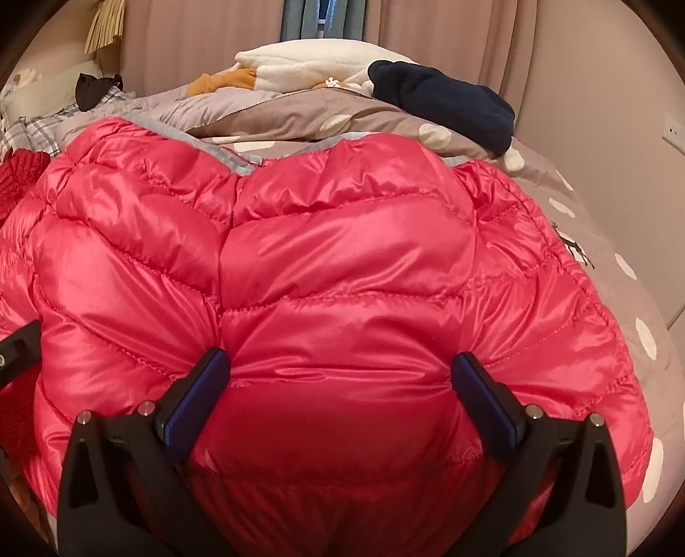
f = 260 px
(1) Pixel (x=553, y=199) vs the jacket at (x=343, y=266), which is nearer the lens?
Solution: The jacket at (x=343, y=266) is nearer the lens.
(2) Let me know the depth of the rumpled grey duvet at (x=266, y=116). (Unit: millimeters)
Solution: 364 mm or so.
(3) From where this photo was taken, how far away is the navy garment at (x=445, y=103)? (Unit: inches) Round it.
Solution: Roughly 15 in.
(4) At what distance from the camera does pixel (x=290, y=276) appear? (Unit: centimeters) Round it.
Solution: Looks like 11 cm.
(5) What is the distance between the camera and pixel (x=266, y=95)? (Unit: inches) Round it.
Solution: The depth is 15 in.
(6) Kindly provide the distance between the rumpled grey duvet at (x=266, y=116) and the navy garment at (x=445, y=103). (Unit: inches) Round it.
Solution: ~13 in
